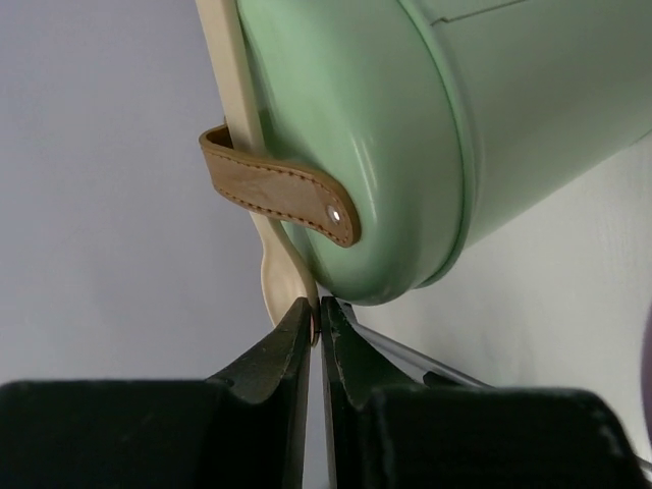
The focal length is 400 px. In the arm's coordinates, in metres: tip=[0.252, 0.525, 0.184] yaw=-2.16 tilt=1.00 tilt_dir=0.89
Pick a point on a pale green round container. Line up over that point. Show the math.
Pale green round container: pixel (451, 111)
Spot straight below the gripper: (571, 170)
Offset right in the image ≈ 0.017 m (measured parallel to the ground, though from here the point appears left of the landing spot)
Offset up in the image ≈ 0.077 m
Image right, in the arm's axes = (cos(yaw), sin(yaw)) = (cos(-2.16), sin(-2.16)) = (-0.556, -0.831)
Image up, in the arm's axes = (-sin(yaw), cos(yaw)) = (0.831, -0.556)
Move = offset right × image right + offset up × image up = 0.017 × (-0.556, -0.831) + 0.077 × (0.831, -0.556) = (0.055, -0.057) m
Goal = tip + move = (0.252, 0.525) + (0.055, -0.057) = (0.307, 0.468) m
Distance to move = √(0.055² + (-0.057)²) = 0.079 m
Already lined up (within 0.02 m)? 0.079 ≥ 0.02, so no
